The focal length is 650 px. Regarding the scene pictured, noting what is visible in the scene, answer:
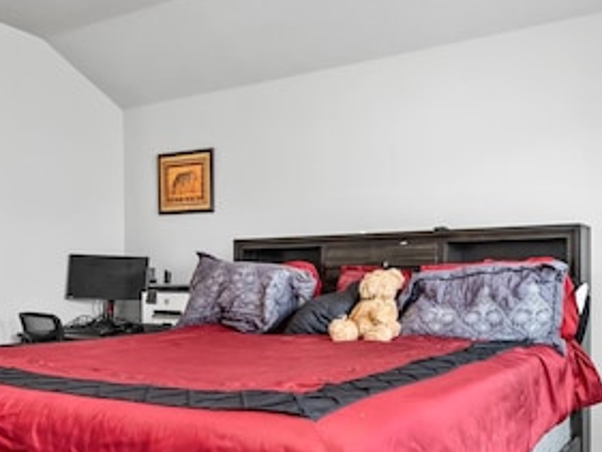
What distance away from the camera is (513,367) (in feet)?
6.47

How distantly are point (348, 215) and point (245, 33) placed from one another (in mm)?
1254

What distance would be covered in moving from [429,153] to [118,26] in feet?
7.14

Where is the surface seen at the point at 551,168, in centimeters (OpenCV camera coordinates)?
(128, -29, 324)

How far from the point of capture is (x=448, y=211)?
140 inches

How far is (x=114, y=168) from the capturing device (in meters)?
5.06

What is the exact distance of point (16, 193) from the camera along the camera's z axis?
14.6 feet

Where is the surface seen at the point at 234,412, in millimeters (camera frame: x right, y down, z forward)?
(-127, 368, 1255)

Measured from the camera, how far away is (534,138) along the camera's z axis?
3305mm

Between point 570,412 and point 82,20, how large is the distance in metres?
3.71

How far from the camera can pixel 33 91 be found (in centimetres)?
459

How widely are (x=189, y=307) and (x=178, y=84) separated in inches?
74.5

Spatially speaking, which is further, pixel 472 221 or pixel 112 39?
pixel 112 39

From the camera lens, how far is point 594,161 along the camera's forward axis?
10.2 feet

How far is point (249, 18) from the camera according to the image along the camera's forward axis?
12.8 feet

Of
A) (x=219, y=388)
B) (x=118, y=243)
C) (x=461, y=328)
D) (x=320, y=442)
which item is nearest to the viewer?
(x=320, y=442)

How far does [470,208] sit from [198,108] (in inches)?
85.4

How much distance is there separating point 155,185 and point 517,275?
3.03 m

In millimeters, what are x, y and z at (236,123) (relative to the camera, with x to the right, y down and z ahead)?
(-418, -682, 4493)

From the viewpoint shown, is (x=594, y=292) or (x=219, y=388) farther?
(x=594, y=292)

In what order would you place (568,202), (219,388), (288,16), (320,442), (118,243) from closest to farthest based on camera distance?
(320,442) < (219,388) < (568,202) < (288,16) < (118,243)

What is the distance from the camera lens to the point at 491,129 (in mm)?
3449
